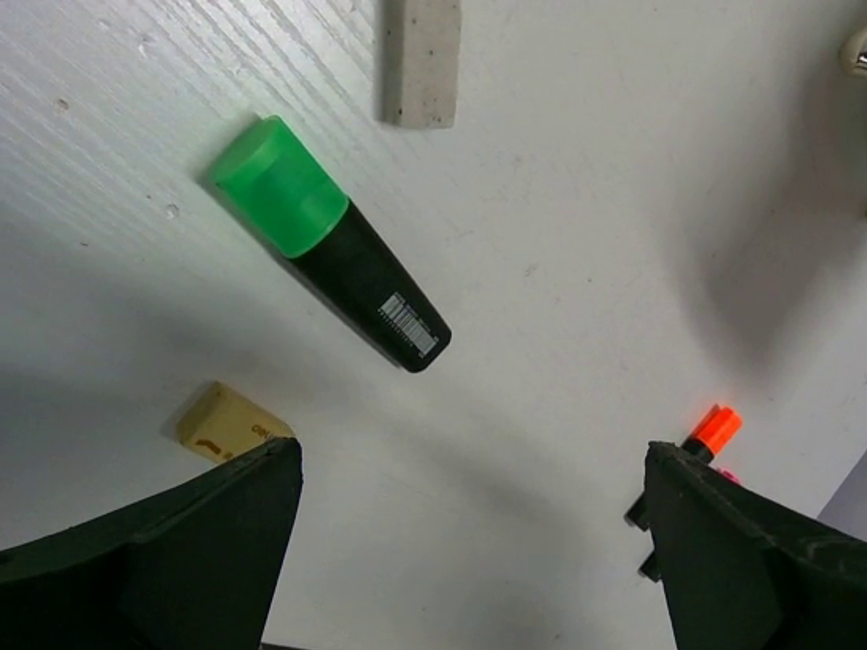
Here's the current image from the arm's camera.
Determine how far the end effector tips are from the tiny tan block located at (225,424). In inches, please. 3.8
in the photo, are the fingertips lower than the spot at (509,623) no
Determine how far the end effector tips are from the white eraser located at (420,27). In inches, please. 5.0
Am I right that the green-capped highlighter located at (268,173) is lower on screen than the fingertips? no
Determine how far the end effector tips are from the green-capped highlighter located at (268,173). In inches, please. 3.8
